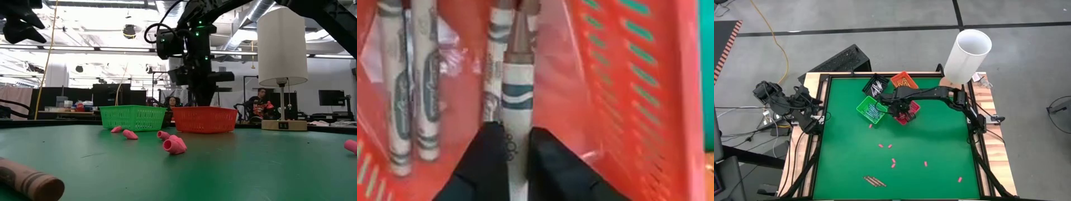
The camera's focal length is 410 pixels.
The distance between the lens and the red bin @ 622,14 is 111 mm.
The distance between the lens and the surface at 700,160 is 114 mm.
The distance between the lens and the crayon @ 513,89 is 102 mm.
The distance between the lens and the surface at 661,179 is 136 mm.
